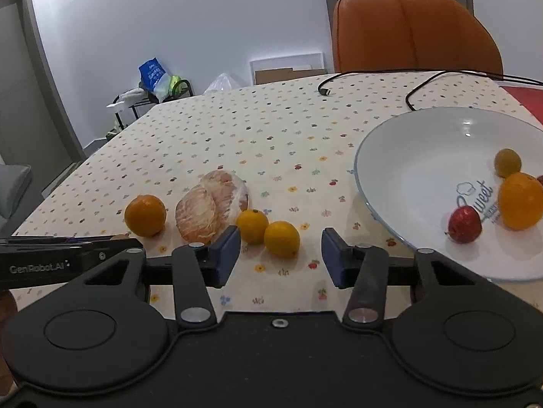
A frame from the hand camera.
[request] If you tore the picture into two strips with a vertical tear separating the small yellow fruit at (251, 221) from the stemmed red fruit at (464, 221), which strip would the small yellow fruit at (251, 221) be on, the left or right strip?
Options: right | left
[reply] left
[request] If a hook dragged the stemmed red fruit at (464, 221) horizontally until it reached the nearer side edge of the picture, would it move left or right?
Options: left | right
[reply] right
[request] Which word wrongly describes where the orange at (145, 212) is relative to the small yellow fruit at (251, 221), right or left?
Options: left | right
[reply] right
